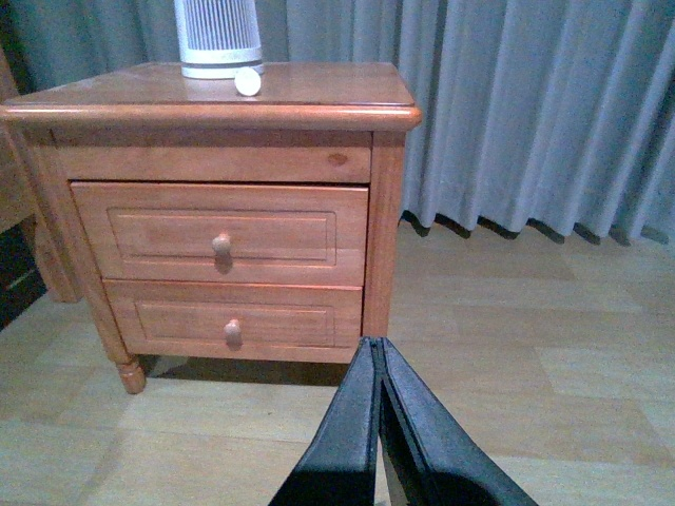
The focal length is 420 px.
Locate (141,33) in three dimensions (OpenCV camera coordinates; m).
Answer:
(-0.472, -0.542, 1.002)

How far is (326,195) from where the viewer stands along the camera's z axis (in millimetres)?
525

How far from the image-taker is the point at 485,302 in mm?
970

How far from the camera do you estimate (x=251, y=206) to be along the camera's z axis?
21.17 inches

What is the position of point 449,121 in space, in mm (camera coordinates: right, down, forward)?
(285, -348, 1067)

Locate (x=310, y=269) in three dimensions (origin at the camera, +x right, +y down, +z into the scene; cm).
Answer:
(-3.8, 1.6, 58.1)

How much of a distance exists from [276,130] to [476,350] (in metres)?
0.60

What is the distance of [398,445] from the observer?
0.08m

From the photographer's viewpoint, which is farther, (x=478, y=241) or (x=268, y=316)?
(x=478, y=241)

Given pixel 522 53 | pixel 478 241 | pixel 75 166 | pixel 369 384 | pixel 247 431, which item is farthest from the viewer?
pixel 478 241

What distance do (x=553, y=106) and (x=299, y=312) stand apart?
821 mm

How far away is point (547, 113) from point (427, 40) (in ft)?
1.11

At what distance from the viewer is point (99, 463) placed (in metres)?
0.64

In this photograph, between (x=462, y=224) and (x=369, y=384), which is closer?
(x=369, y=384)

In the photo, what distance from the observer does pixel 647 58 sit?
0.94 metres

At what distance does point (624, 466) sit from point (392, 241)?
50.6 centimetres

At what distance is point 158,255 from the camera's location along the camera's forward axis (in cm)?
58.4

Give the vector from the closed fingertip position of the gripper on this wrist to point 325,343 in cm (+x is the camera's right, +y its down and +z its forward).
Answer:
(-2.7, 11.0, 55.6)

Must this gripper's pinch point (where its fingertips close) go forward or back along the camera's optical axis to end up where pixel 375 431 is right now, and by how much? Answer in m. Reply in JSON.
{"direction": "back", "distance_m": 0.028}

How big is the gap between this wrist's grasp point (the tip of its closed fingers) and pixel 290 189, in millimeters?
441

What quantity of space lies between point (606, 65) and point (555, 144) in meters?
0.20

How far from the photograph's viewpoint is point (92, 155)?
51.5 centimetres

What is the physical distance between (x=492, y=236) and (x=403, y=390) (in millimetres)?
1230

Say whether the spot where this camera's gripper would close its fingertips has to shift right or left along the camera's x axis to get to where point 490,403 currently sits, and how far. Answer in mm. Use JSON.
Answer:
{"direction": "right", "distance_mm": 262}

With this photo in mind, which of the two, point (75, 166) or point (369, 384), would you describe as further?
point (75, 166)

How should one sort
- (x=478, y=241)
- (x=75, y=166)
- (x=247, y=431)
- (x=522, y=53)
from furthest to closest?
(x=478, y=241) > (x=522, y=53) > (x=247, y=431) > (x=75, y=166)

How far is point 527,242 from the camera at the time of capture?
119.4cm
